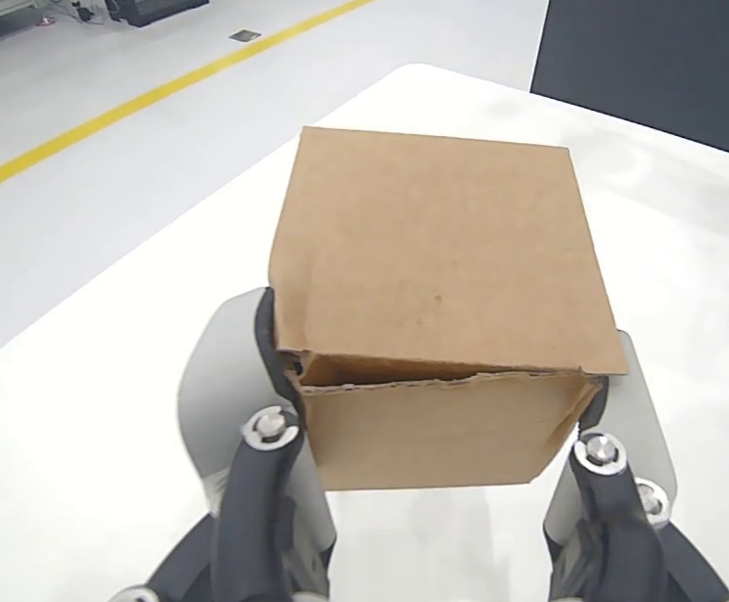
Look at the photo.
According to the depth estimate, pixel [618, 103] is 40 inches from the camera.
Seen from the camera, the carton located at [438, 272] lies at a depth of 4 inches.
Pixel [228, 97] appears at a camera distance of 81 inches.
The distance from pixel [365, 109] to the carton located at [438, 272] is 20 inches.
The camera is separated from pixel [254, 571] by 3 inches.
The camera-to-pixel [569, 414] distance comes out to 4 inches.
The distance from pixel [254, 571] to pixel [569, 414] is 3 inches.
